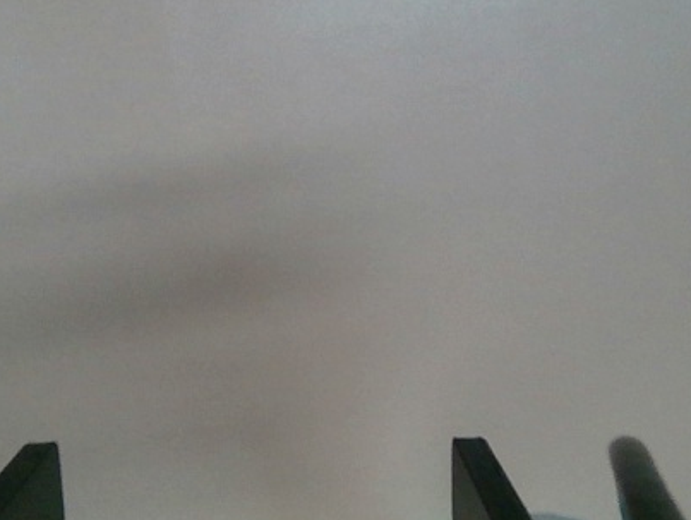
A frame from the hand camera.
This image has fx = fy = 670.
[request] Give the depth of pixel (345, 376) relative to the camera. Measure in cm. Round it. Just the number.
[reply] 66
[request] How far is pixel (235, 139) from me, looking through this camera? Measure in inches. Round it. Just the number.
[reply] 23
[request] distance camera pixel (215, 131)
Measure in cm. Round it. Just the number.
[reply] 58
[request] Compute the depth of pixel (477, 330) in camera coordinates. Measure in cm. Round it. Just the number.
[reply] 65
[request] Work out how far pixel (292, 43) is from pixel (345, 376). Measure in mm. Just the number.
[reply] 320
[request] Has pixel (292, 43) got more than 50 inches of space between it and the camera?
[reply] Nope
